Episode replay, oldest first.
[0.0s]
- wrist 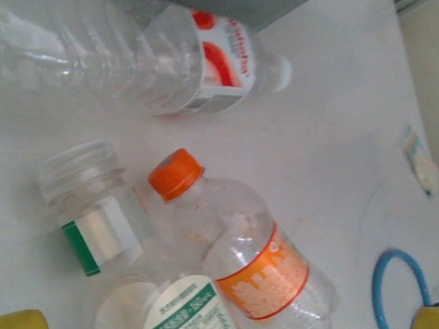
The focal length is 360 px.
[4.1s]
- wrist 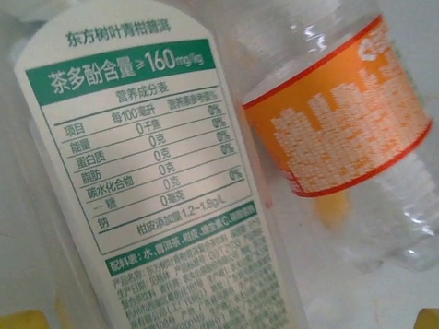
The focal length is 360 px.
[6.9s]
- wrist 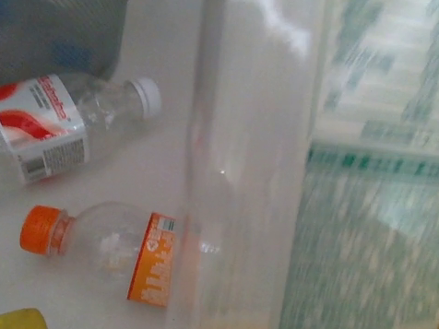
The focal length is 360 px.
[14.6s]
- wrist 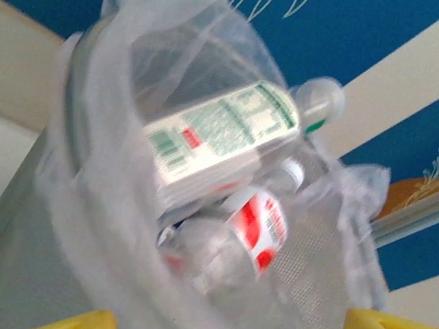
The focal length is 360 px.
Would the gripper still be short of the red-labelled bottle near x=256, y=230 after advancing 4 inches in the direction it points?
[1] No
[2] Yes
[2] Yes
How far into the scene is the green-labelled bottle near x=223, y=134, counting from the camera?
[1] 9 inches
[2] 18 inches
[1] 9 inches
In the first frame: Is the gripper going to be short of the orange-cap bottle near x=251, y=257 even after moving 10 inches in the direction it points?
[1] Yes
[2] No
[2] No
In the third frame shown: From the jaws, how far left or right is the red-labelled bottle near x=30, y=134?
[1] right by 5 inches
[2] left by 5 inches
[2] left by 5 inches
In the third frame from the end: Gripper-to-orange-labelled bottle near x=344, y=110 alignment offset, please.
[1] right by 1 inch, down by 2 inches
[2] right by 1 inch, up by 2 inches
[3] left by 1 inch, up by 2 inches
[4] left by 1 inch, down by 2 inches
[2] right by 1 inch, up by 2 inches
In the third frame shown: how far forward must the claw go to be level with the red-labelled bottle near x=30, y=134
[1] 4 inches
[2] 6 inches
[2] 6 inches
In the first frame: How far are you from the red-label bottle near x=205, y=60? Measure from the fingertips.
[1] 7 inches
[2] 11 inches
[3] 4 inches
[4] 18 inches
[1] 7 inches
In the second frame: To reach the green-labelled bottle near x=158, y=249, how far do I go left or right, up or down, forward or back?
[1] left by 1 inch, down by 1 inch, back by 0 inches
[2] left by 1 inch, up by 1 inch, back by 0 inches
[2] left by 1 inch, up by 1 inch, back by 0 inches
